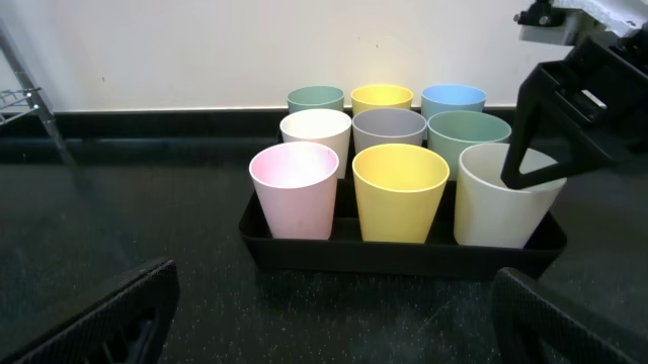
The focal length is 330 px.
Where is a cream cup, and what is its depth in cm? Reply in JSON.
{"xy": [496, 203], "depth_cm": 23.7}
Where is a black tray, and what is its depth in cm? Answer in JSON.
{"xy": [405, 262], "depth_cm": 26.3}
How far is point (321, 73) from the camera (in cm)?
46.2
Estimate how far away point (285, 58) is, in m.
0.459
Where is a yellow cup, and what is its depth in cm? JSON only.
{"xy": [400, 192], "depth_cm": 22.7}
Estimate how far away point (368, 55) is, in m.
0.432
